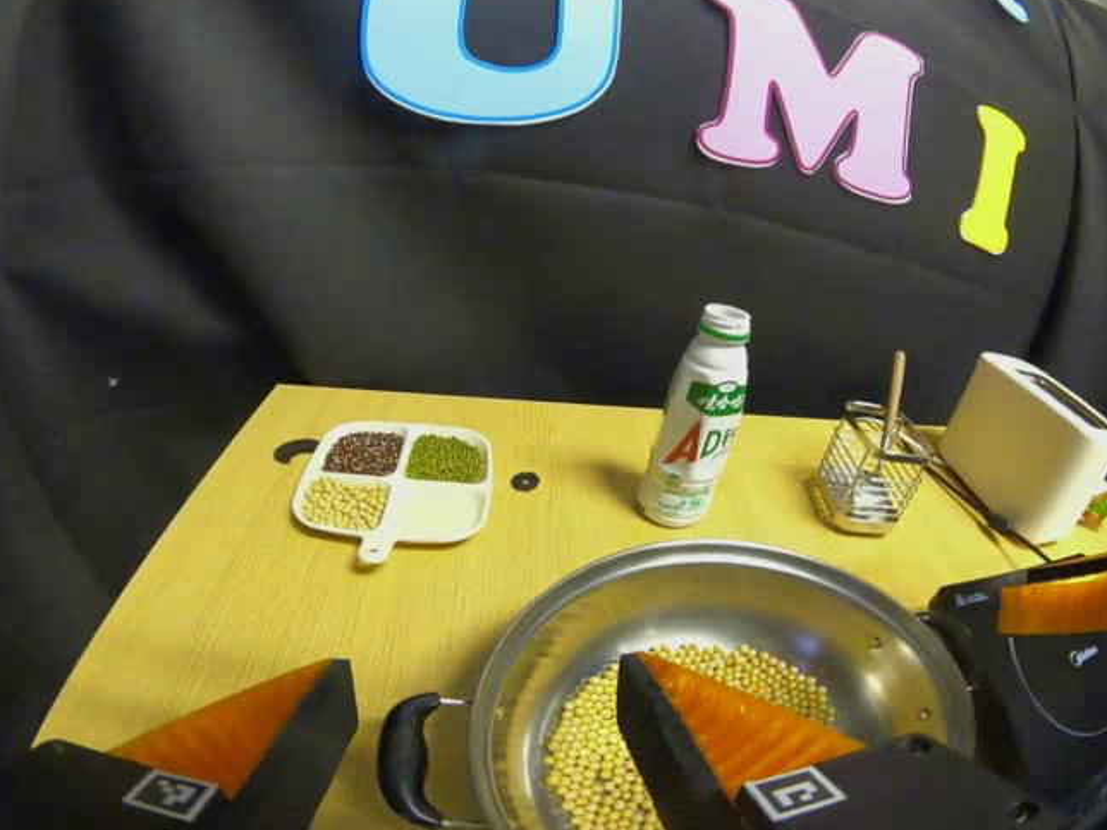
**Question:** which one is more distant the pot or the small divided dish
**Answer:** The small divided dish.

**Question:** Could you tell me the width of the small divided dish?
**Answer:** Approx. 163 mm.

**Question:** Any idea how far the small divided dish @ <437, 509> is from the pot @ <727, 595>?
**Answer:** Approx. 233 mm.

